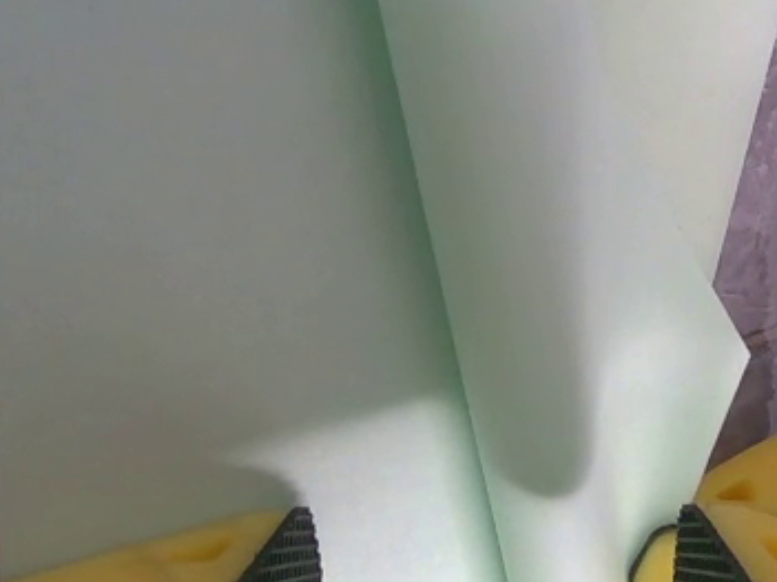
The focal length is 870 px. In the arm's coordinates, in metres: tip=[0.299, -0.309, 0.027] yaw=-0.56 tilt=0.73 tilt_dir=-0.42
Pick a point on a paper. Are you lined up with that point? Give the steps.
Paper: at (220, 326)
Going straight down, the gripper lands at: (412, 491)
Error right in the image ≈ -0.021 m
Error up in the image ≈ 0.029 m
Image right, in the arm's axes = (cos(yaw), sin(yaw)) = (cos(-0.56), sin(-0.56)) = (0.847, -0.531)
Image up, in the arm's axes = (-sin(yaw), cos(yaw)) = (0.531, 0.847)
Move = error right · image right + error up · image up = -0.021 · (0.847, -0.531) + 0.029 · (0.531, 0.847) = (-0.002, 0.036) m
Goal = tip + move = (0.299, -0.309) + (-0.002, 0.036) = (0.297, -0.273) m
Distance to move = √((-0.002)² + 0.036²) = 0.036 m
Lined up (within 0.02 m)? 0.036 ≥ 0.02, so no
